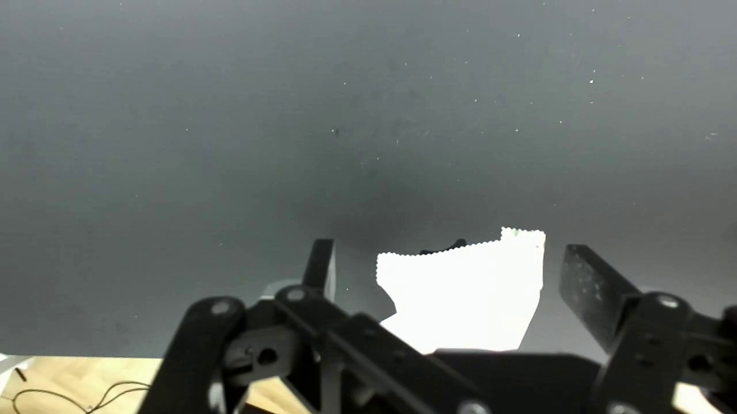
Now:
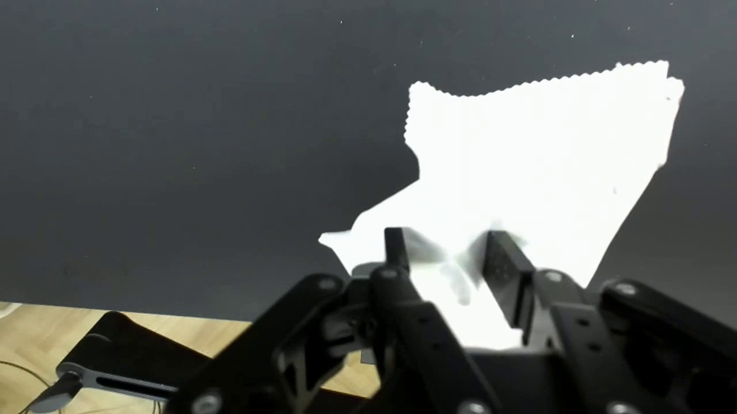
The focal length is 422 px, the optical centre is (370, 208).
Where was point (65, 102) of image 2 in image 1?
[117, 200]
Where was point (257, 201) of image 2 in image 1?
[274, 265]
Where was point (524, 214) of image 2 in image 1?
[455, 323]
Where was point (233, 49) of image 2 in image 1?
[248, 154]
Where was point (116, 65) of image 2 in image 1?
[156, 171]
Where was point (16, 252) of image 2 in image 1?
[78, 316]
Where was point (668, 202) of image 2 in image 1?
[609, 246]
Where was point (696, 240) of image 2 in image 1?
[636, 273]
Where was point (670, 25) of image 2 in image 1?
[591, 116]
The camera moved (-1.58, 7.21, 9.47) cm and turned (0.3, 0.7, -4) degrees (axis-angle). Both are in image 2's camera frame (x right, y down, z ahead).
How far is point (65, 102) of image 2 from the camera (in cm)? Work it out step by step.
Same point in image 1: (117, 200)
Lens distortion: small
Without the rotation = (117, 200) rotated by (-0.3, -0.7, 4) degrees = (111, 184)
Shift in y = 184 - 102 = 82 px
Pixels from centre = 184 - 208 = -24 px
Depth = (focal length · move down - pixels from centre · move ahead) / shift = (422 · 7.21 - (-24) · 9.47) / 82 = (3042.62 - (-227.28)) / 82 = 3269.9 / 82 = 39.9 cm
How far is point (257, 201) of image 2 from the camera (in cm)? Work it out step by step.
Same point in image 1: (274, 265)
Lens distortion: small
Without the rotation = (274, 265) rotated by (-0.3, -0.7, 4) degrees = (265, 260)
Shift in y = 260 - 201 = 59 px
Pixels from centre = 260 - 208 = 52 px
Depth = (focal length · move down - pixels from centre · move ahead) / shift = (422 · 7.21 - 52 · 9.47) / 59 = (3042.62 - 492.44) / 59 = 2550.18 / 59 = 43.2 cm
